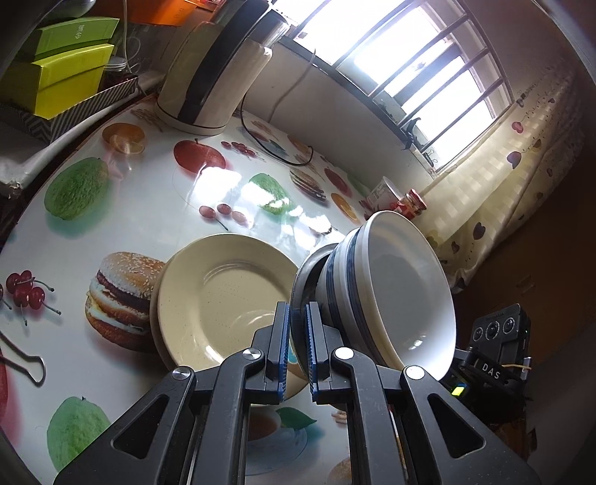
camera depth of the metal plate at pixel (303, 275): 5.0 inches
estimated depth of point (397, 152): 25.7 inches
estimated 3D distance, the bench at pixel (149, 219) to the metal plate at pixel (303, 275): 6.5 inches
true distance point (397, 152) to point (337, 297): 28.4 inches
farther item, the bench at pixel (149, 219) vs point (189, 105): point (189, 105)
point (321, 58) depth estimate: 17.0 inches
